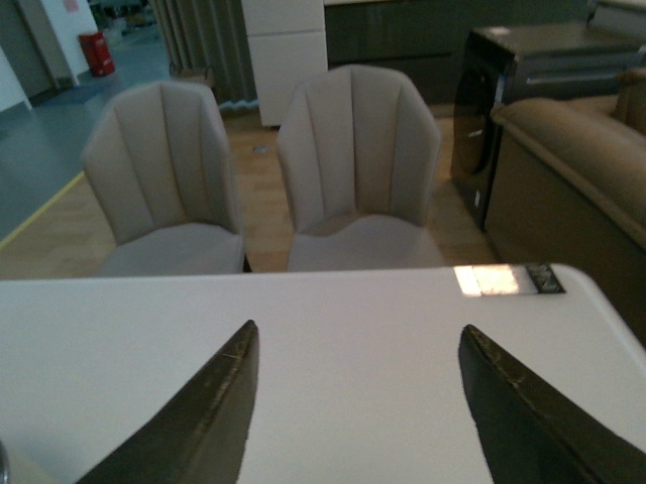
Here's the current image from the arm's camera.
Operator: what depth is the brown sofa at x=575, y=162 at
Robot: 1.185 m
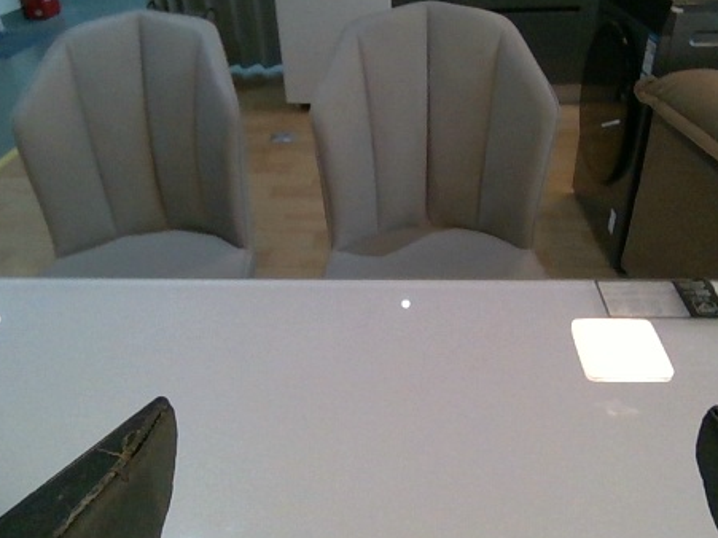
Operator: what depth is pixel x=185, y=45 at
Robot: 1.202 m
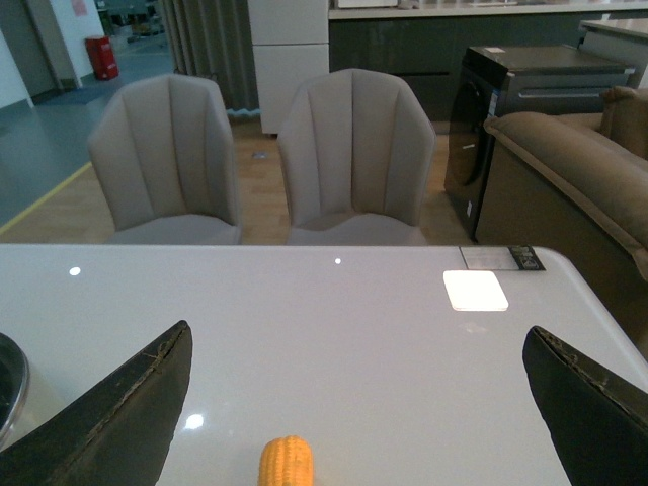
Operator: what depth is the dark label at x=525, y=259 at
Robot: 0.727 m
